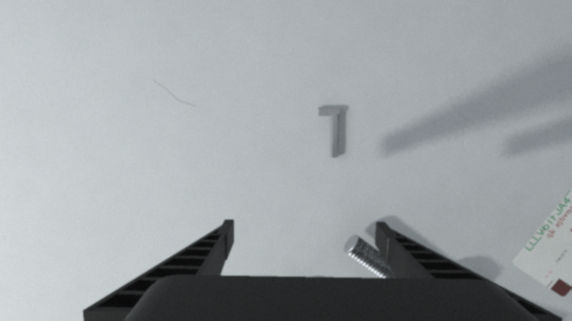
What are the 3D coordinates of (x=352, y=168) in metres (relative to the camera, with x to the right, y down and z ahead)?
(0.051, 0.006, 0.245)

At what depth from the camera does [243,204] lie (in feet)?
0.818

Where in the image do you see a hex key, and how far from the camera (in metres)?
(332,128), 0.235 metres

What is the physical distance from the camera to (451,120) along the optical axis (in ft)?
0.787

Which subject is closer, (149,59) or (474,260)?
(149,59)

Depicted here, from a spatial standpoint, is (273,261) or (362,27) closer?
(362,27)

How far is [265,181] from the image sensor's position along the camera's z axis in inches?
9.71

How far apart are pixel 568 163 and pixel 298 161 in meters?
0.205

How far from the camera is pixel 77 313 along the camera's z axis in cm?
26.3

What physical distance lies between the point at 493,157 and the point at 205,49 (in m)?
0.229

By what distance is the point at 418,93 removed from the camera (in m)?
0.237

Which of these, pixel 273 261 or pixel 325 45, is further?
pixel 273 261

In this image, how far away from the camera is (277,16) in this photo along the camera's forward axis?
0.750ft

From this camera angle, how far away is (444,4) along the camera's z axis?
0.747 feet

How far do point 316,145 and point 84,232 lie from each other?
194 mm

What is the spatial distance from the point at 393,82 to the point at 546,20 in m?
0.115

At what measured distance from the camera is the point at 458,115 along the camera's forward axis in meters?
0.239

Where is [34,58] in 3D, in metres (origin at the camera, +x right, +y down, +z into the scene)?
(-0.182, -0.074, 0.233)
